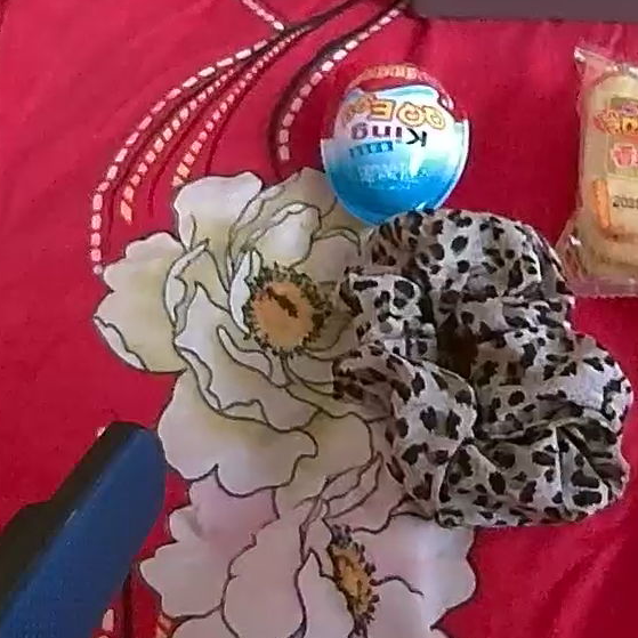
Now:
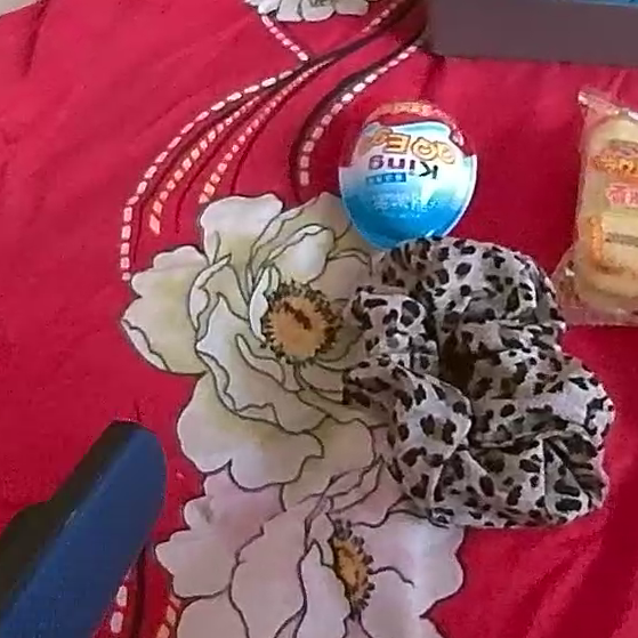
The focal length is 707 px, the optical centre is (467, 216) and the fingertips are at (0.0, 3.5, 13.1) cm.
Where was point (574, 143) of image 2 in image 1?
[572, 103]
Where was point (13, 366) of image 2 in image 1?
out of view
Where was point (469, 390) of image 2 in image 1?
[473, 376]
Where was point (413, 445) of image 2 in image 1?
[414, 442]
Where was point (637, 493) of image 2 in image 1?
out of view
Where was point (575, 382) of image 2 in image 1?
[590, 363]
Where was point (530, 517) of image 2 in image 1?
[546, 514]
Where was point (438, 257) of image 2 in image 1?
[432, 231]
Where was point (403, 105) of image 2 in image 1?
[387, 69]
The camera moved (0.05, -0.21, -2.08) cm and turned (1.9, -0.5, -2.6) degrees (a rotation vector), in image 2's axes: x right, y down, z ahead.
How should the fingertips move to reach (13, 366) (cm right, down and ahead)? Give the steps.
Same point in image 1: out of view, so can't triangulate
Depth by eye ≈ 20.9 cm
Right of the camera ≈ -16.1 cm
Down from the camera ≈ 5.3 cm
From the fingertips = (right, down, depth) − fingertips = (-16.1, 5.3, 20.9) − (0.0, 3.5, 13.1) = (-16.1, 1.8, 7.8) cm
Between the fingers? no
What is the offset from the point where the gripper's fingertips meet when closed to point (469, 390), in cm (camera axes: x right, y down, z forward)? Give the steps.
Same point in image 1: (473, 376)
Lens distortion: small
Without the rotation = (473, 376) rotated by (-1.9, 0.5, 2.6) degrees = (471, 401)
Disparity in y = 401 − 390 = 11 px
Pixels from centre = 401 − 216 = 185 px
Depth = (focal length × move down − pixels from centre × move ahead) / disparity = (707 × (-0.21) − 185 × (-2.08)) / 11 = (-148.47 − (-384.8)) / 11 = 236.33 / 11 = 21.5 cm
Right of the camera = (x − centre x) × depth / focal length = (469 − 467) × 21.5 / 707 = 0.1 cm
Down from the camera = (y − centre y) × depth / focal length = (390 − 216) × 21.5 / 707 = 5.3 cm
From the fingertips = (right, down, depth) − fingertips = (0.1, 5.3, 21.5) − (0.0, 3.5, 13.1) = (0.1, 1.8, 8.4) cm
Between the fingers? no
